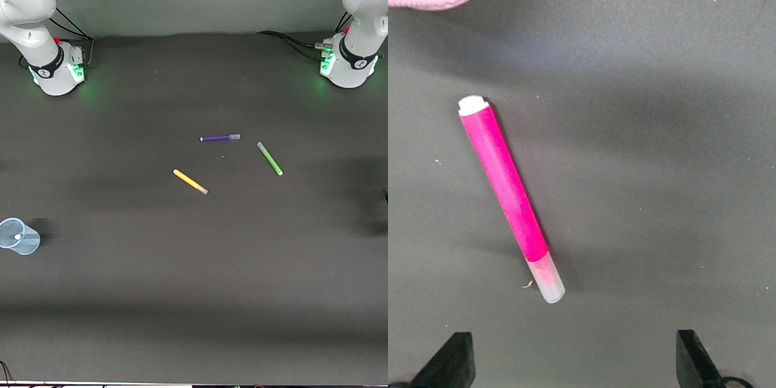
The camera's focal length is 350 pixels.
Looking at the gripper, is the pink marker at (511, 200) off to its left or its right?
Left.
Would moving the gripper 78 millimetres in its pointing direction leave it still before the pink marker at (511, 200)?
No.
